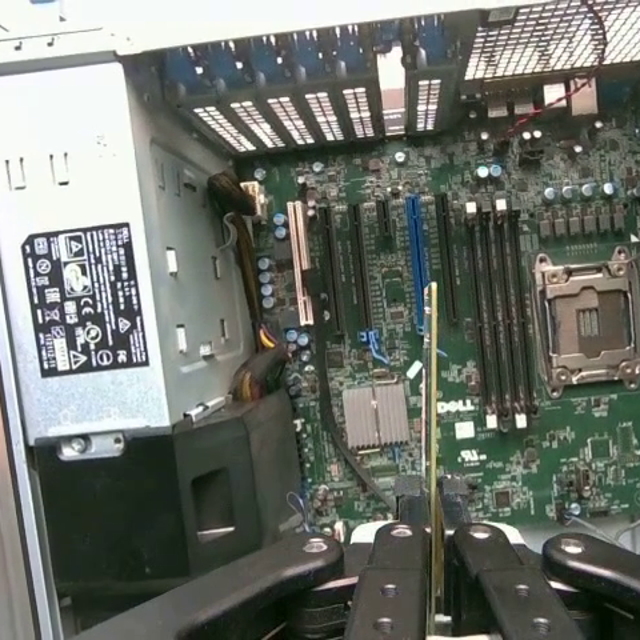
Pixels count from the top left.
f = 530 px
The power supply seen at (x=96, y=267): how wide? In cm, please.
Around 12.1 centimetres, I'd say.
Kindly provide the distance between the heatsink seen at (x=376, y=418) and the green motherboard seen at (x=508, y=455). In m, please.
Around 0.099 metres, point to point.
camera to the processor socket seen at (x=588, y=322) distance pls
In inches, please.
The camera is 14.6 inches from the processor socket seen at (x=588, y=322).
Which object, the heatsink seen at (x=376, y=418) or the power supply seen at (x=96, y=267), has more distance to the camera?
The heatsink, I'd say.
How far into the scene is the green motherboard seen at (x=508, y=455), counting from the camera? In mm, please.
About 379 millimetres from the camera.
